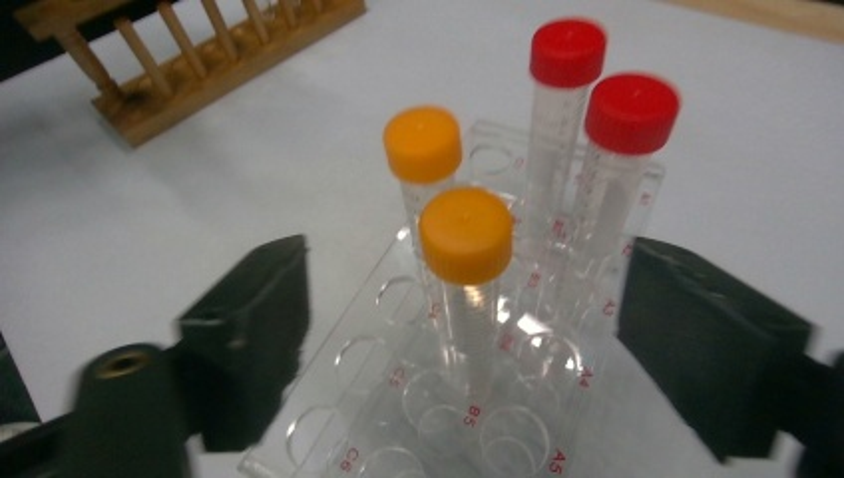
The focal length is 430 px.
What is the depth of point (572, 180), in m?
0.161
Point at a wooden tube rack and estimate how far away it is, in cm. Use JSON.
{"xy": [144, 104], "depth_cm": 33.3}
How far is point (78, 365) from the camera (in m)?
0.220
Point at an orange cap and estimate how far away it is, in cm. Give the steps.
Location: (464, 220)
Edges: (464, 188), (464, 283)
Size in pixels = 283 - 188 = 95 px
Actual size ≈ 2.1 cm
Distance from the camera = focal length · actual size / size in pixels = 430 · 2.1 / 95 = 9.5 cm
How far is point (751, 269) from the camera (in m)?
0.209
